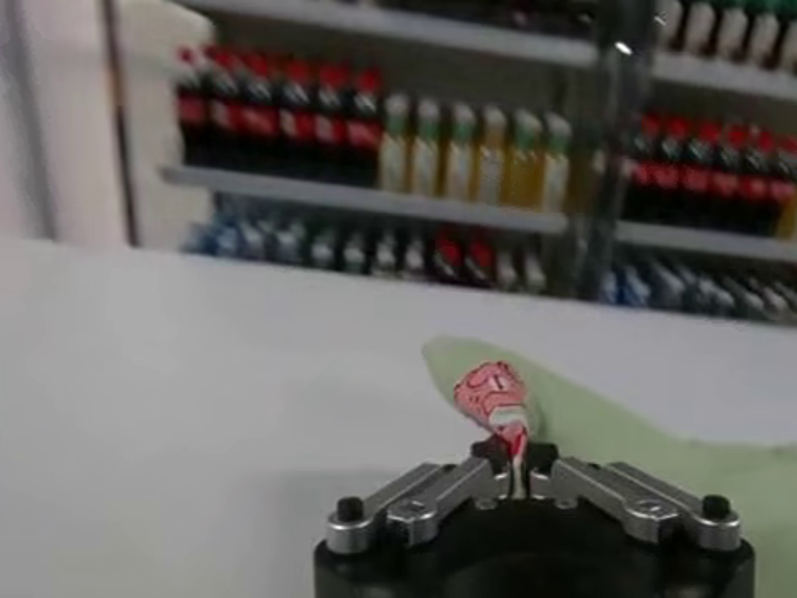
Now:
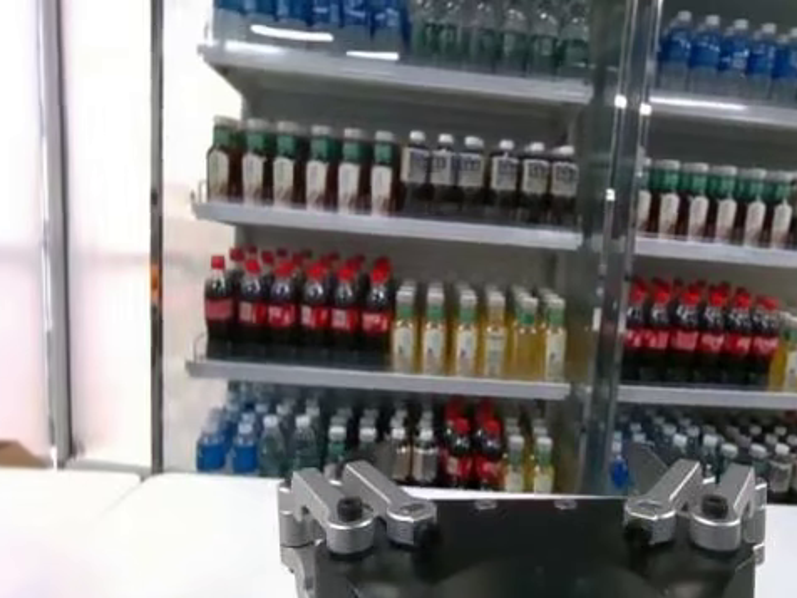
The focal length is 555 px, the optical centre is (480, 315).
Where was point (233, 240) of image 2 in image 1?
[207, 35]
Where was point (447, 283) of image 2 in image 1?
[444, 98]
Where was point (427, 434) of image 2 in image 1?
[416, 262]
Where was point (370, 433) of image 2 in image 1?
[357, 255]
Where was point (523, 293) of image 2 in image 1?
[526, 115]
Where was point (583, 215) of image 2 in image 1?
[600, 27]
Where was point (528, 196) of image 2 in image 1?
[541, 0]
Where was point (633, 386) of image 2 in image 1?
[634, 225]
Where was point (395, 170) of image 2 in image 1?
out of view
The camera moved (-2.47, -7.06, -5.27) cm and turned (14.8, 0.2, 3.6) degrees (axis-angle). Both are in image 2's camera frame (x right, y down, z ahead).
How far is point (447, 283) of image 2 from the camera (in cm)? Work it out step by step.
Match in image 1: (444, 98)
Lens distortion: small
Without the rotation = (444, 98) rotated by (-14.8, -0.2, -3.6) degrees = (436, 254)
Parallax in y = 254 - 283 = -29 px
Pixels from centre = 254 - 315 = -61 px
Depth = (focal length * move down - pixels from centre * move ahead) / parallax = (555 * (-7.06) - (-61) * (-5.27)) / (-29) = (-3918.3 - 321.47) / (-29) = -4239.77 / (-29) = 146.2 cm
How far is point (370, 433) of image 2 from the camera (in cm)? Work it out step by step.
Match in image 1: (357, 255)
Lens distortion: small
Without the rotation = (357, 255) rotated by (-14.8, -0.2, -3.6) degrees = (355, 407)
Parallax in y = 407 - 433 = -26 px
Pixels from centre = 407 - 315 = 92 px
Depth = (focal length * move down - pixels from centre * move ahead) / parallax = (555 * (-7.06) - 92 * (-5.27)) / (-26) = (-3918.3 - (-484.84)) / (-26) = -3433.46 / (-26) = 132.1 cm
